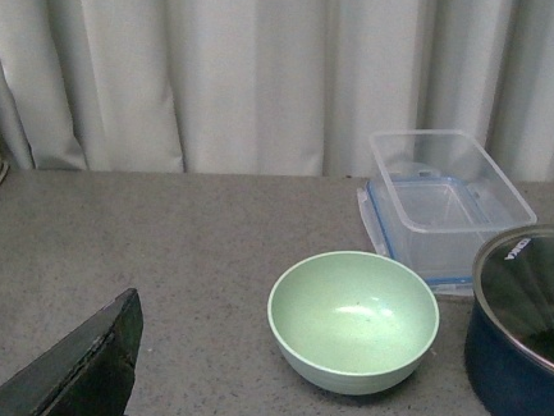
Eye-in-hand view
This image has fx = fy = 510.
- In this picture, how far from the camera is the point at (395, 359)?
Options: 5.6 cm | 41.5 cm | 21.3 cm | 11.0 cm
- 41.5 cm
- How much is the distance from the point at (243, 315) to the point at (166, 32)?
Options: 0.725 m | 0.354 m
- 0.354 m
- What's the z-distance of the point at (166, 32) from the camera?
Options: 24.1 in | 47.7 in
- 24.1 in
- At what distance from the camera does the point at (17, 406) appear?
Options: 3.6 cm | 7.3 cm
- 7.3 cm
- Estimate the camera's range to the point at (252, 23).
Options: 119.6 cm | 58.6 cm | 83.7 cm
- 58.6 cm
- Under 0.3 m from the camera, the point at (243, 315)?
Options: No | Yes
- No
